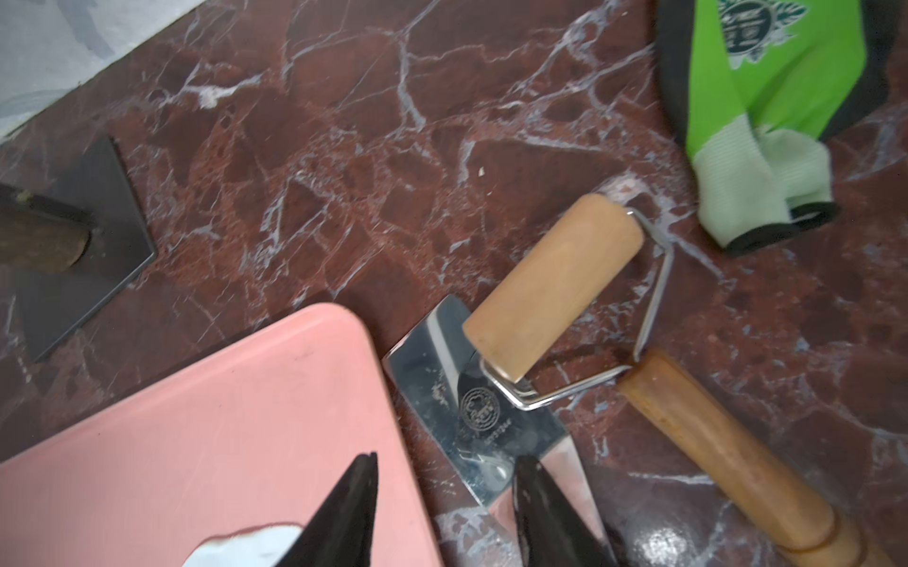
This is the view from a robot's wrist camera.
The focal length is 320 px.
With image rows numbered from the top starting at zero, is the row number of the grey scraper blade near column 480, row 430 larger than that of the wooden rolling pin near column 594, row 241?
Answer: yes
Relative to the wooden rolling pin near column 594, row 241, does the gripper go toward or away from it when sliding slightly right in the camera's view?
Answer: toward
